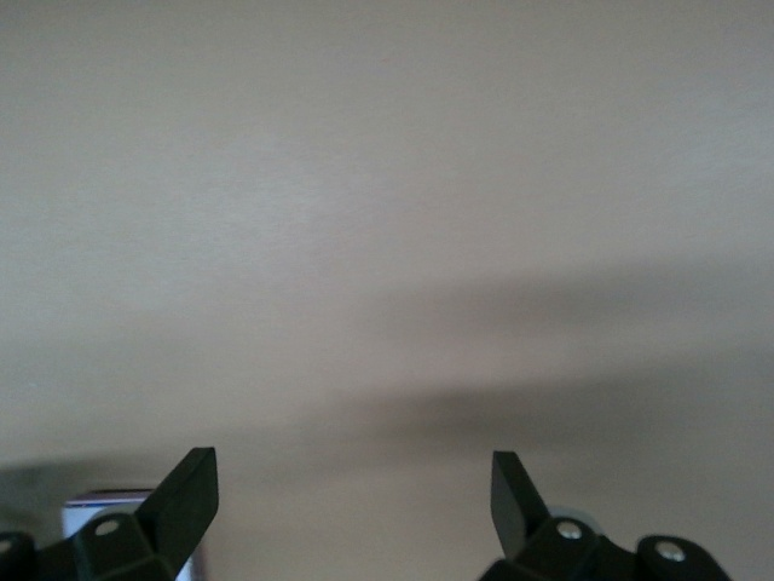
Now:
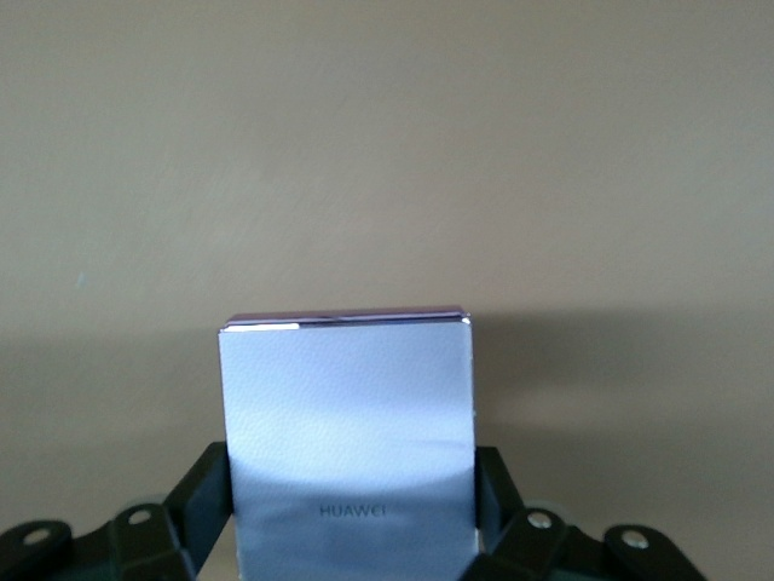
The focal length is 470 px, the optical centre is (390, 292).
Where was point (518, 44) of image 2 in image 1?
[309, 197]
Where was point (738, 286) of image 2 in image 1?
[484, 360]
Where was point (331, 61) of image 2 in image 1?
[182, 220]
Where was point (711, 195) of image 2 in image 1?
[459, 296]
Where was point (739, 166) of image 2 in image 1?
[477, 274]
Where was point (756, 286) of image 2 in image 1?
[497, 360]
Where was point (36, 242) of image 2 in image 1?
[2, 359]
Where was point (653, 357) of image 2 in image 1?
[427, 415]
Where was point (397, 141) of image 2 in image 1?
[232, 273]
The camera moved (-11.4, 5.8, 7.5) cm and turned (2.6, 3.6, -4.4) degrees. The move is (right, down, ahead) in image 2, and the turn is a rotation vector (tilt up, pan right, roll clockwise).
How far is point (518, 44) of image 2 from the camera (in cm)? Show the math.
Match in image 1: (309, 197)
Lens distortion: small
With the camera's turn undone = (309, 197) rotated by (-2.6, -3.6, 4.4) degrees = (286, 211)
Parallax in x = 286 - 518 = -232 px
Pixels from centre = 286 - 390 = -104 px
Depth = (focal length * move right - pixels from centre * move ahead) / parallax = (470 * (-11.4) - (-104) * 7.5) / (-232) = (-5358 - (-780)) / (-232) = -4578 / (-232) = 19.7 cm
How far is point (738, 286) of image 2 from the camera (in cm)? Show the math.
Match in image 1: (484, 360)
Lens distortion: small
With the camera's turn undone = (484, 360) rotated by (-2.6, -3.6, 4.4) degrees = (448, 387)
Parallax in x = 448 - 738 = -290 px
Pixels from centre = 448 - 390 = 58 px
Depth = (focal length * move right - pixels from centre * move ahead) / parallax = (470 * (-11.4) - 58 * 7.5) / (-290) = (-5358 - 435) / (-290) = -5793 / (-290) = 20.0 cm
